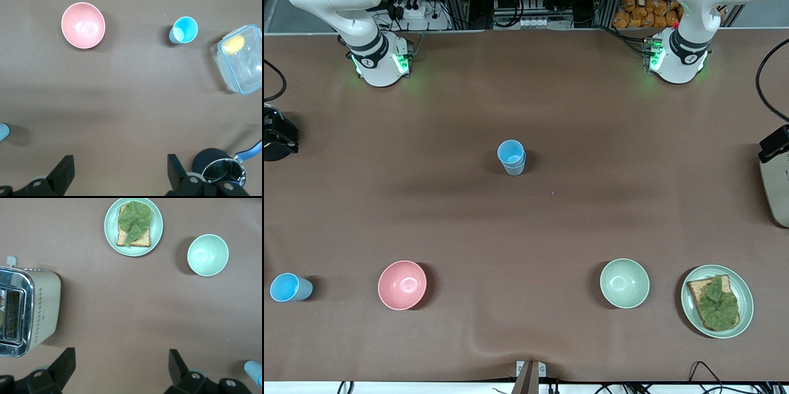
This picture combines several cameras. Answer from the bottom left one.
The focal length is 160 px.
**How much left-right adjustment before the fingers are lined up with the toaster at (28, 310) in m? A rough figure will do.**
left: 0.27 m

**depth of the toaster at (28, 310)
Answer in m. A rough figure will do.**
0.42 m

